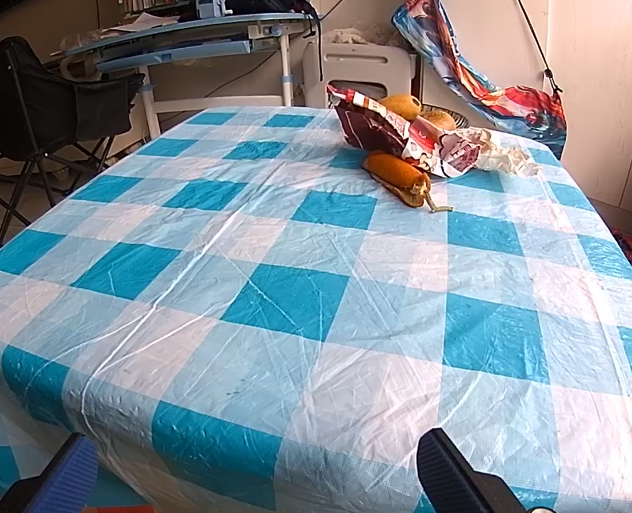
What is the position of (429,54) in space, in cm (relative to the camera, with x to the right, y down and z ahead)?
(35.8, -62.2, 111.2)

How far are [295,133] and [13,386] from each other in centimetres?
38.8

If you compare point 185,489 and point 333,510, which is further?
point 185,489

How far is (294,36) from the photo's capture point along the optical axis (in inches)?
50.99

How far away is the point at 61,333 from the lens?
0.185m

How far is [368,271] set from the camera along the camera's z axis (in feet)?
0.776

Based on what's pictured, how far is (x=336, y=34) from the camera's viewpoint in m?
1.220

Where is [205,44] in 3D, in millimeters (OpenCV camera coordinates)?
(-301, -646, 1077)

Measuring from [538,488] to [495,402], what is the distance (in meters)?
0.043

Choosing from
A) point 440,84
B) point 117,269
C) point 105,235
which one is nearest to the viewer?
point 117,269

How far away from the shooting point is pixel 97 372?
6.48 inches

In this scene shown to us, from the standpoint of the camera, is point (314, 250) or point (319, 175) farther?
point (319, 175)

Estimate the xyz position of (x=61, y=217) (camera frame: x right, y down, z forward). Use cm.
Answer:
(-21.7, -4.2, 30.6)

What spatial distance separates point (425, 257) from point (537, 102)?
115.6cm

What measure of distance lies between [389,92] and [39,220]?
3.850 ft

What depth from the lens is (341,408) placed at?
15.3 centimetres

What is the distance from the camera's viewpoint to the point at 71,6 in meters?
1.481

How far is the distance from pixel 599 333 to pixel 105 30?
1473 millimetres

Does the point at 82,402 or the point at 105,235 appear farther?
the point at 105,235

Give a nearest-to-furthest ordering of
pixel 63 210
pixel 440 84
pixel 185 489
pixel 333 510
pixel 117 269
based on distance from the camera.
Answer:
pixel 333 510, pixel 185 489, pixel 117 269, pixel 63 210, pixel 440 84

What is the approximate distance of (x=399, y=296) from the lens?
0.216 metres

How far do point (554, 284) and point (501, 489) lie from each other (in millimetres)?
188

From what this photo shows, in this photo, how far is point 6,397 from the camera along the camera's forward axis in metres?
0.188
